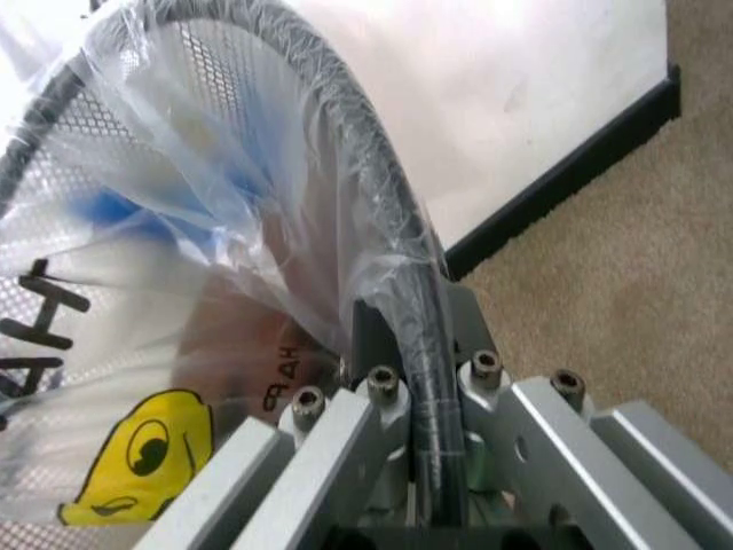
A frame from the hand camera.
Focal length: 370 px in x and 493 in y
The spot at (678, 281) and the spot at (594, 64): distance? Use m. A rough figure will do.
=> ~0.21 meters
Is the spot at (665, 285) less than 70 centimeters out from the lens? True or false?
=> True.
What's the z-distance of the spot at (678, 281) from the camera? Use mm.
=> Around 403 millimeters.
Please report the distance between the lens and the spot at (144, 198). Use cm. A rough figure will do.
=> Roughly 17 centimeters.
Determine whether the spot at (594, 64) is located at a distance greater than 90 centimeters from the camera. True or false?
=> False.
